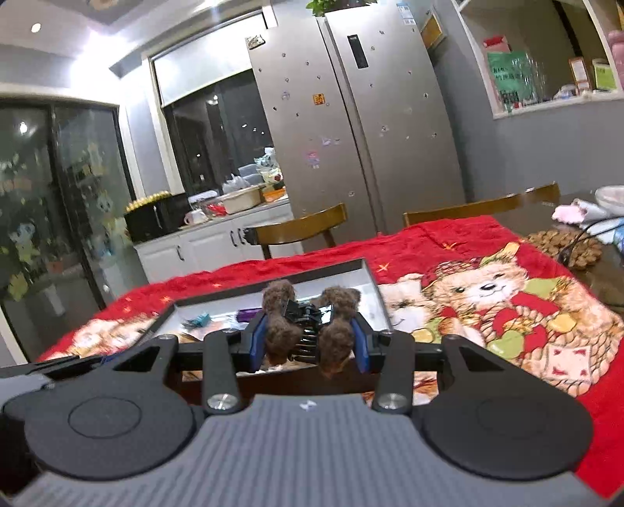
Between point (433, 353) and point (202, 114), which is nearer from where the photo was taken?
point (433, 353)

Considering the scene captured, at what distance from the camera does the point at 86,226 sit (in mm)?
1704

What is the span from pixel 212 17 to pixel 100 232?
2.004 metres

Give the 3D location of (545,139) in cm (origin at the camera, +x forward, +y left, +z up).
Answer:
(69.3, -80.6, 36.8)

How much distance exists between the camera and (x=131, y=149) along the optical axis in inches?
86.21

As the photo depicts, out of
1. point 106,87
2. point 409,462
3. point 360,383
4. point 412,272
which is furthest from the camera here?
point 106,87

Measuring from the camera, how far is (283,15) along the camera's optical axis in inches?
71.10

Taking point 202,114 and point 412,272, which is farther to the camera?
point 202,114

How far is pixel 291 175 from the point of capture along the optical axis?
1435mm

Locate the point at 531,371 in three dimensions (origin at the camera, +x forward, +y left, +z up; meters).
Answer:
(0.164, -0.176, -0.098)

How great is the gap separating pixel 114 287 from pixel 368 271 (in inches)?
88.21

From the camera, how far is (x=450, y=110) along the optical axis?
52.57 inches

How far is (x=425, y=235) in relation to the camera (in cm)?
52.4

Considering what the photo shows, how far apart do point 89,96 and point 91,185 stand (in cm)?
79.1

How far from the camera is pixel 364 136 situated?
1.351 m

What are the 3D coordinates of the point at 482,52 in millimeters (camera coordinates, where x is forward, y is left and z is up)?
(860, -738, 825)

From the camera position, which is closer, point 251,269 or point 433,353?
point 433,353

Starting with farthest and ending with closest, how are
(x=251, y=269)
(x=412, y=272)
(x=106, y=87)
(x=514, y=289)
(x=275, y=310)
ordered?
(x=106, y=87) > (x=251, y=269) > (x=412, y=272) > (x=514, y=289) > (x=275, y=310)

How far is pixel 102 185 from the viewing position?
1924 mm

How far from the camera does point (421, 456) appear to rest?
38 millimetres

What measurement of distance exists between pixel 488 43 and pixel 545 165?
58.1cm

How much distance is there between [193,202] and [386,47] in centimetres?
181.5

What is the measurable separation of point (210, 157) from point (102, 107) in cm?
118.7
